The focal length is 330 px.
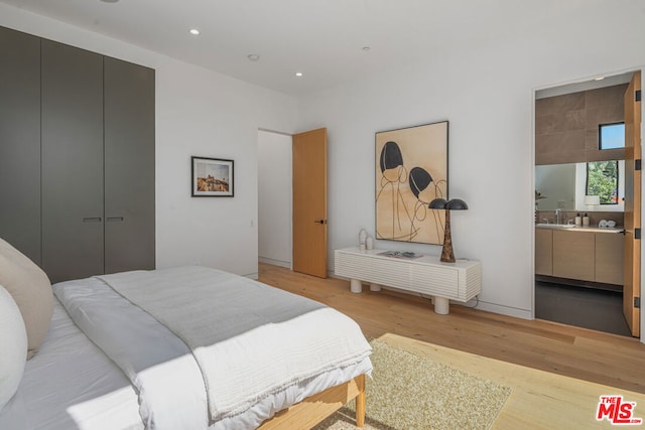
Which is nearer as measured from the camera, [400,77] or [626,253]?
[626,253]

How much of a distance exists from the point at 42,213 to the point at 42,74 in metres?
1.30

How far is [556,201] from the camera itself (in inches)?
194

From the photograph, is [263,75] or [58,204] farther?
[263,75]

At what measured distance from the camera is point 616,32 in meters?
2.85

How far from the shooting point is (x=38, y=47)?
3004 millimetres

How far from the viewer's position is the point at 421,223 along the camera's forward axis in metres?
4.04

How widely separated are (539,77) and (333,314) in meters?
3.20

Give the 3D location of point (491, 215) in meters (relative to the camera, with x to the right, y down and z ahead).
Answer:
(1.83, 0.00, 3.54)

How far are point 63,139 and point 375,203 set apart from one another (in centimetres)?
356

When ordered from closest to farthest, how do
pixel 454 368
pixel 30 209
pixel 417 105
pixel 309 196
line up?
pixel 454 368, pixel 30 209, pixel 417 105, pixel 309 196

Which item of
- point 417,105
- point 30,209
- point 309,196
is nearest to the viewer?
point 30,209

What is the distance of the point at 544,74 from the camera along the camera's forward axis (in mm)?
3189

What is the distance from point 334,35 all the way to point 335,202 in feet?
7.67

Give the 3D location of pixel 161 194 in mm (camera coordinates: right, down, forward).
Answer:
(-1932, -242, 3926)

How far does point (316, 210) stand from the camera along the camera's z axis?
5.14 m

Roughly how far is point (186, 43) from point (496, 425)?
4.30 metres

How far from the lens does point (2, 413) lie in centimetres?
89

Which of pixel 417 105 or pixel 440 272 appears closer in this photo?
pixel 440 272

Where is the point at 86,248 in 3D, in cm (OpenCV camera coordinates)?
(-240, 34, 331)

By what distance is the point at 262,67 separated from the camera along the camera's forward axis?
4.27m

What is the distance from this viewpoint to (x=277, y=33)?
3393 millimetres

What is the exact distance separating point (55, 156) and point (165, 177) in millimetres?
1070
